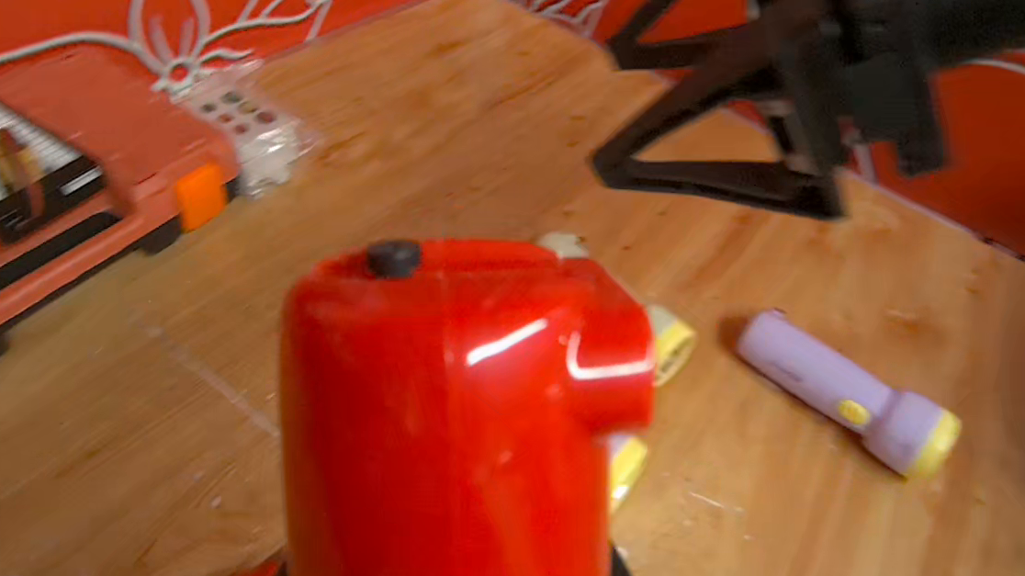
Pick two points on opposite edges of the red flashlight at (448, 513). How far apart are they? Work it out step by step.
Physical span: about 3.4 cm
Edges: (287, 513), (610, 513)
Span in pixels = 610 - 287 = 323 px
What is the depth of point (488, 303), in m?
0.06
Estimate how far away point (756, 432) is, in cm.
39.4
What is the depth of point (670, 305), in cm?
46.3
